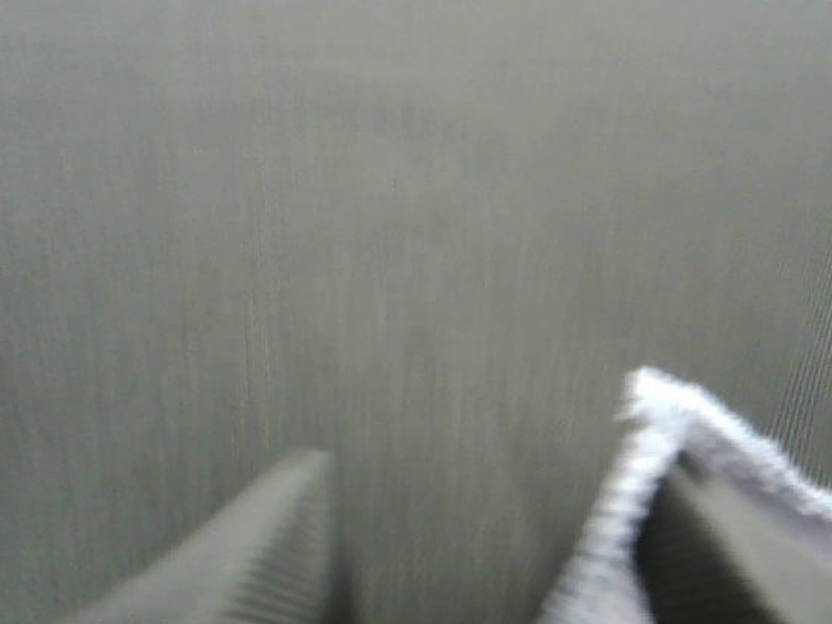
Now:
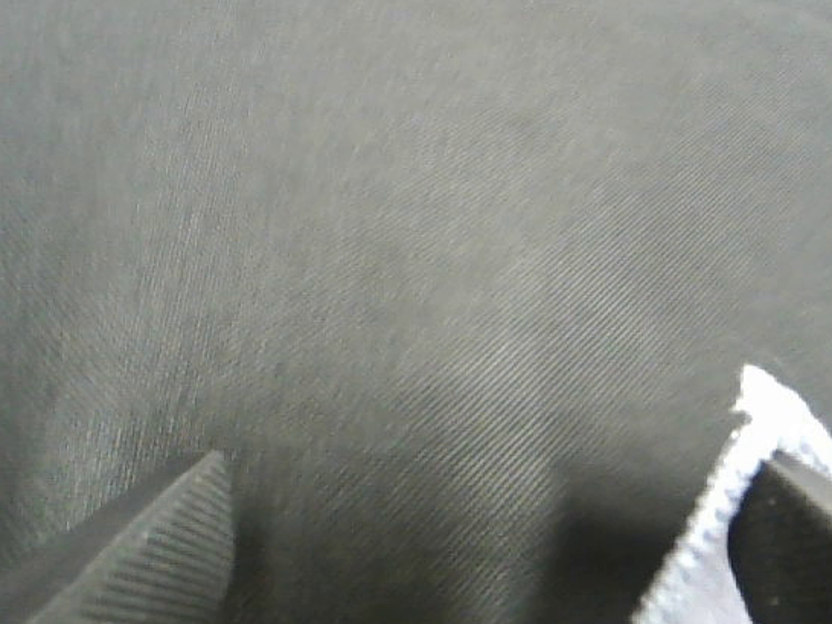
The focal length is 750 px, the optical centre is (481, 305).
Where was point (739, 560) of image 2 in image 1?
on the gripper
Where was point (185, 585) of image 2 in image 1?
on the gripper
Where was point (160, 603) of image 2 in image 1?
on the gripper
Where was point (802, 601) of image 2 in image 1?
on the gripper
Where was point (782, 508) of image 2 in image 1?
on the gripper
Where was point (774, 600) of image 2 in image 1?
on the gripper
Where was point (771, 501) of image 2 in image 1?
on the gripper
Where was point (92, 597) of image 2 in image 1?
on the gripper
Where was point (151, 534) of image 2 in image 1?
on the gripper
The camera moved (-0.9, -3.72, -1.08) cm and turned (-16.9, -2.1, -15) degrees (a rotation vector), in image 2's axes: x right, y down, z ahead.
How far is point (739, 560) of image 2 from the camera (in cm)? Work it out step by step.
In image 1: it moves with the camera, so can't triangulate
Depth ~ 11.9 cm
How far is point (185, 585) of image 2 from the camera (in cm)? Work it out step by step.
In image 1: it moves with the camera, so can't triangulate
Depth ~ 10.3 cm
